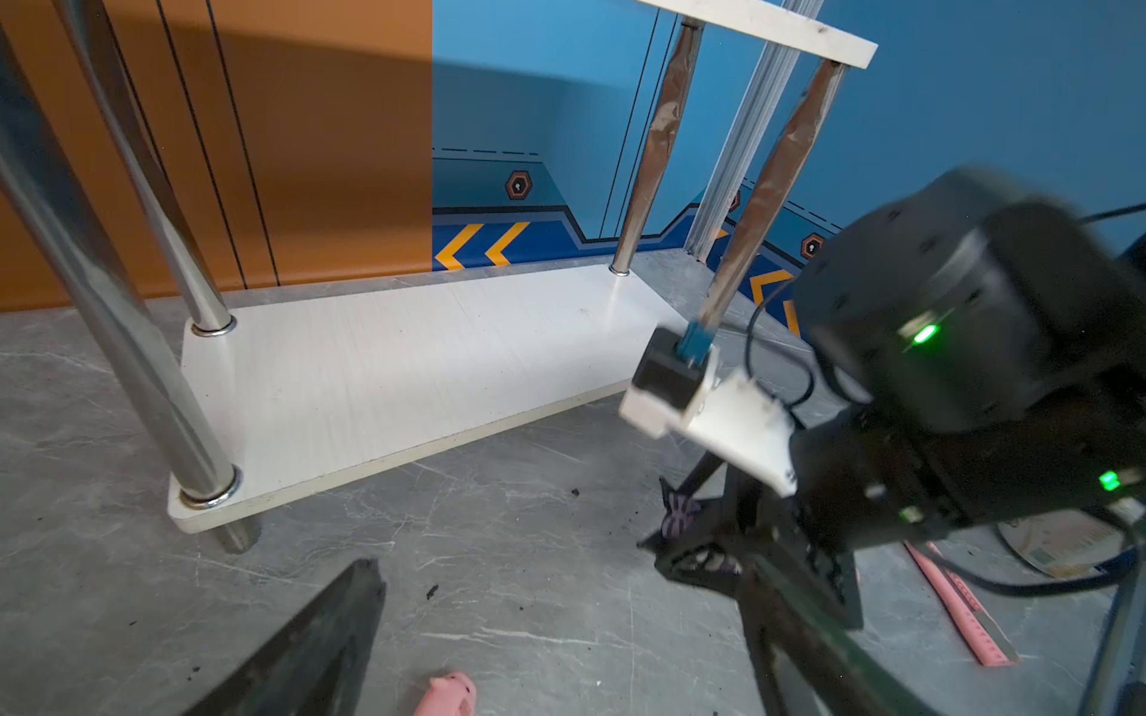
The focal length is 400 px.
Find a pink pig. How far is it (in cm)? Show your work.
Pixel: (455, 692)
Opposite edges: (426, 693), (476, 693)
Apparent size = 476 − 426 = 50 px
Real size ≈ 2.9 cm
Distance from the camera = focal length × real size / apparent size = 400 × 2.9 / 50 = 23.2 cm
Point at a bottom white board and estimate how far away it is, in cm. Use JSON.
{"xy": [340, 386], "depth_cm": 33.0}
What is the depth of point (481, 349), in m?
0.40
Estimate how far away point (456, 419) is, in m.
0.33
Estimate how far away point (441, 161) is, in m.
0.55
